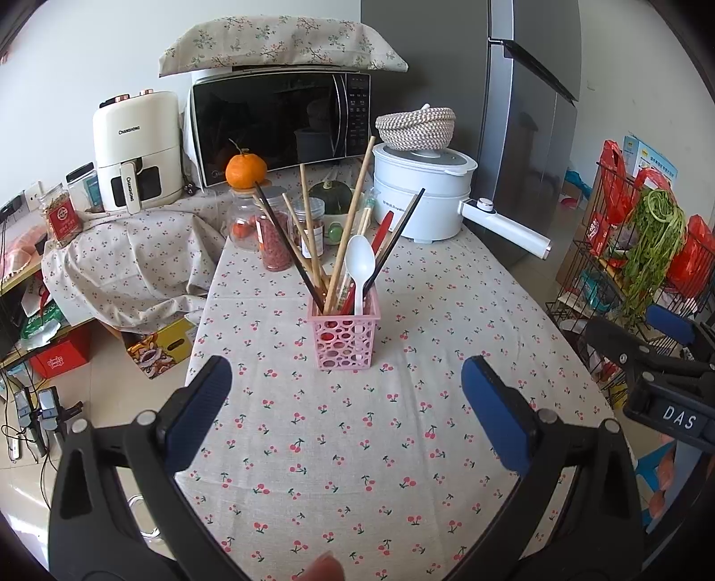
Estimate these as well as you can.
Is it the case that the cherry-print tablecloth seen at (357, 438) is closer to the camera than the spot at (430, 278)? True or false?
True
What distance separates the white spoon seen at (361, 267) from the camera?
0.310 metres.
Report the depth value at the pink holder seen at (344, 335).
Somewhere near 0.304 metres.
Between the pink holder seen at (344, 335) and the spot at (430, 278), how far is it?
Close to 0.253 metres.
Compute the depth of the spot at (327, 350) in camera coordinates.
That's 0.316 metres.
between the spot at (499, 233) and the spot at (561, 415) which is further from camera
That would be the spot at (499, 233).
What's the depth to the spot at (342, 335)?
0.303 metres or so.
